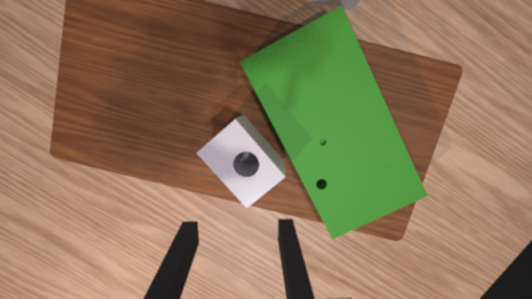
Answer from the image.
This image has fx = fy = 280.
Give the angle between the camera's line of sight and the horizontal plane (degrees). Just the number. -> 80
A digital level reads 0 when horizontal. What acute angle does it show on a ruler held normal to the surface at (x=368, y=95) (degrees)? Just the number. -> 90
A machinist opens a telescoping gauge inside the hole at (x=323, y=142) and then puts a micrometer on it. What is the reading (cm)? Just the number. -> 0.6
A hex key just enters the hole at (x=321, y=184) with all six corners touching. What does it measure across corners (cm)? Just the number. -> 1.1
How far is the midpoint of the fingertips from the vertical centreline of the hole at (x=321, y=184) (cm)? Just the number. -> 6.7
